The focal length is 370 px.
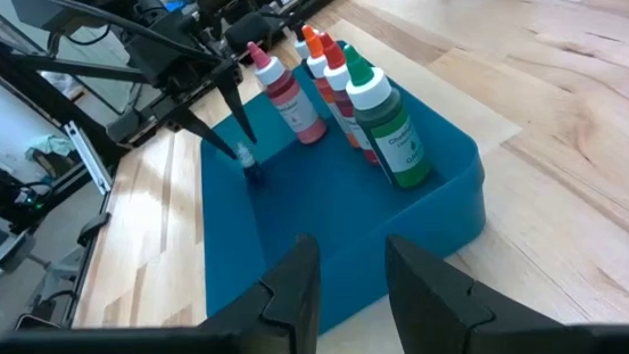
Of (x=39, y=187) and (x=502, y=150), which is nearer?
(x=502, y=150)

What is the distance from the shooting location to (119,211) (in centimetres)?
57.0

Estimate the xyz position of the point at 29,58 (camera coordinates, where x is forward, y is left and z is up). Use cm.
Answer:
(61.4, 47.3, 19.6)

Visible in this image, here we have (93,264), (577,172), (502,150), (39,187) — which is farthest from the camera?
(39,187)

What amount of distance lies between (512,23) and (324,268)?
326 mm

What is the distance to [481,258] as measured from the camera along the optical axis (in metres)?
0.229

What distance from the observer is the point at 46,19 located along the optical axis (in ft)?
0.941

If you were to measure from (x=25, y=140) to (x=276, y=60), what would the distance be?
4.092 m

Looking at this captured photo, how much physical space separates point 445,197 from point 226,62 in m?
0.263

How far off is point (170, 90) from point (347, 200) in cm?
19.8

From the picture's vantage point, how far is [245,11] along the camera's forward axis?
0.677 metres

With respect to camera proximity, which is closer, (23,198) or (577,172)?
(577,172)

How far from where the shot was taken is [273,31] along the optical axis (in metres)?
0.702

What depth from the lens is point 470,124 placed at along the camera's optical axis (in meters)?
0.308

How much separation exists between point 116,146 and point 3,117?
11.864ft

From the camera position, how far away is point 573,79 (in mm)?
282

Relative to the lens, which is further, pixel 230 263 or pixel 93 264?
pixel 93 264

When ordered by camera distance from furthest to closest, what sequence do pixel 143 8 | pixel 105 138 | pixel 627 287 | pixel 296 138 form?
pixel 105 138 > pixel 296 138 > pixel 143 8 > pixel 627 287

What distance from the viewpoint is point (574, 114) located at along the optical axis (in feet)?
0.857

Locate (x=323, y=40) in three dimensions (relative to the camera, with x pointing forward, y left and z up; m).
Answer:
(0.269, -0.007, 0.098)

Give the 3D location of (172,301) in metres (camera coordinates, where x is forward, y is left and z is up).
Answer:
(0.360, 0.140, -0.122)

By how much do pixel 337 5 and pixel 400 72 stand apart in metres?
0.315

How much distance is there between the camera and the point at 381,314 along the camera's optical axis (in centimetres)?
23.9
